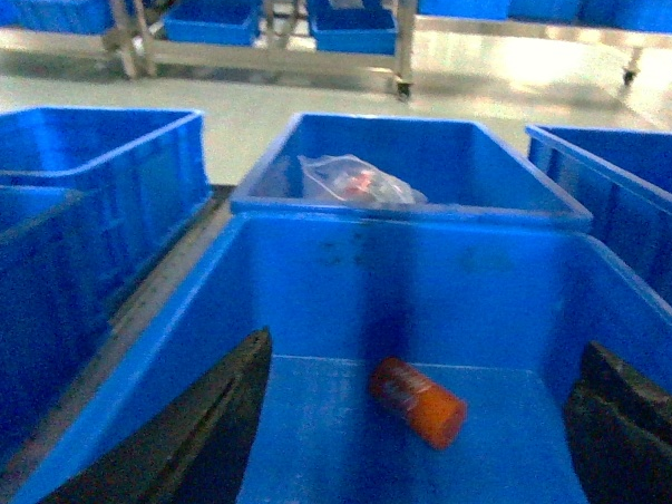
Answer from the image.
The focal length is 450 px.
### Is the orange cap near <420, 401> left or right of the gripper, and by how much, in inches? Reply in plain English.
The left/right gap between the gripper fingers and the orange cap near <420, 401> measures 1.4 in to the right.

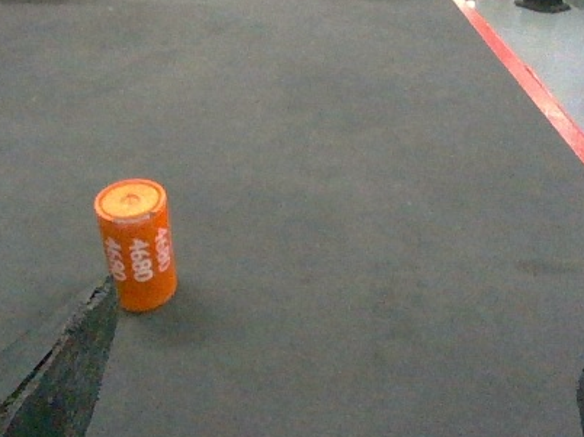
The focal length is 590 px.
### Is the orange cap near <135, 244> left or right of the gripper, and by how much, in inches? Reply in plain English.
The left/right gap between the gripper fingers and the orange cap near <135, 244> measures 4.2 in to the left.

